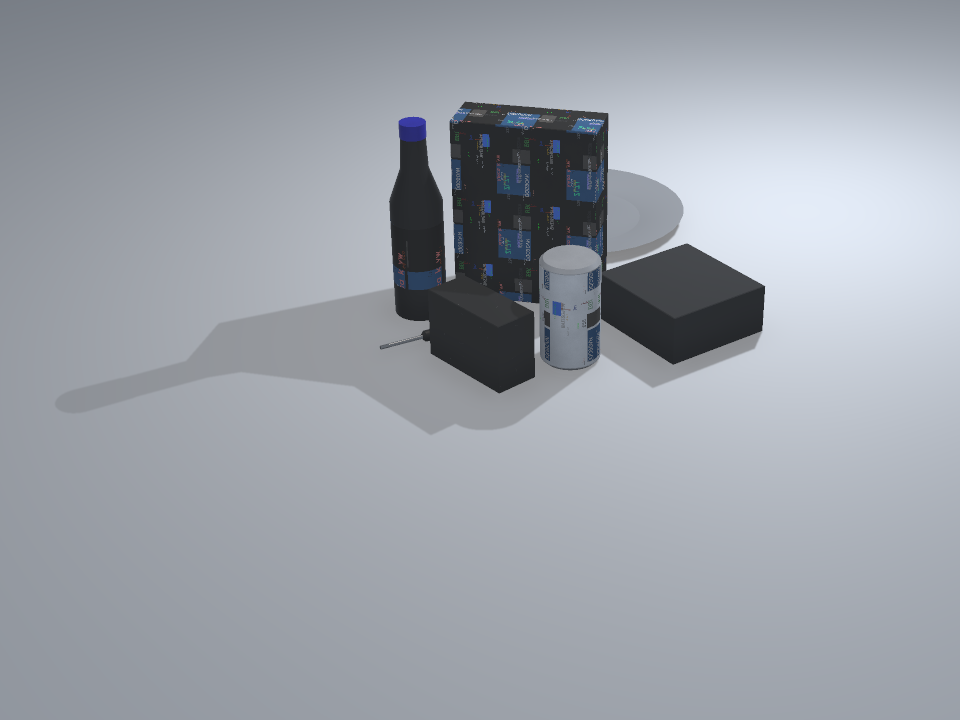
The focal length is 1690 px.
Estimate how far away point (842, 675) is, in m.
1.384
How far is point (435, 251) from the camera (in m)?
1.895
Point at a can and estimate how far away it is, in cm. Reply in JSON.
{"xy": [570, 307], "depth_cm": 178.2}
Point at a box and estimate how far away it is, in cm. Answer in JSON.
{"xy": [525, 191], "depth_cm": 189.2}
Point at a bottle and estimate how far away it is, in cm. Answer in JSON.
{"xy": [416, 225], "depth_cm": 187.0}
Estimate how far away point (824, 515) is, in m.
1.579
